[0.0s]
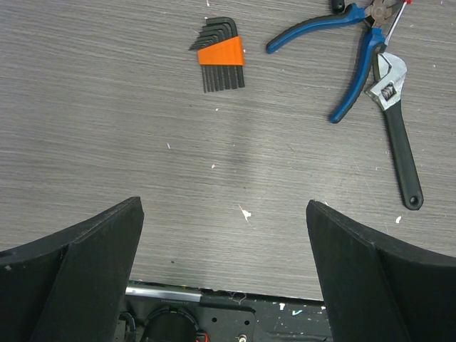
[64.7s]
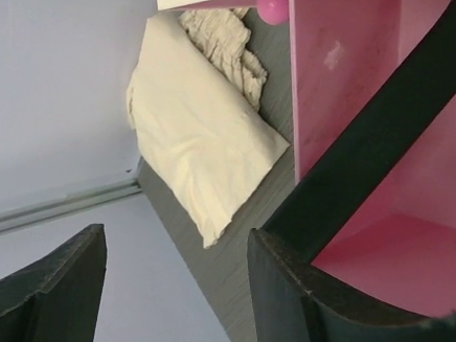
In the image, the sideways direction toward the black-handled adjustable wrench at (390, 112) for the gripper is right.
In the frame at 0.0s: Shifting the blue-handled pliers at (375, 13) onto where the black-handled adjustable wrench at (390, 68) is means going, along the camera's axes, 2.3 cm right, 5.4 cm down and 1.3 cm forward.
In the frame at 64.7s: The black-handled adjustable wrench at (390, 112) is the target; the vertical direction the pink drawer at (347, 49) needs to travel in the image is down.
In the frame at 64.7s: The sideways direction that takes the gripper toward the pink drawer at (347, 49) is right.
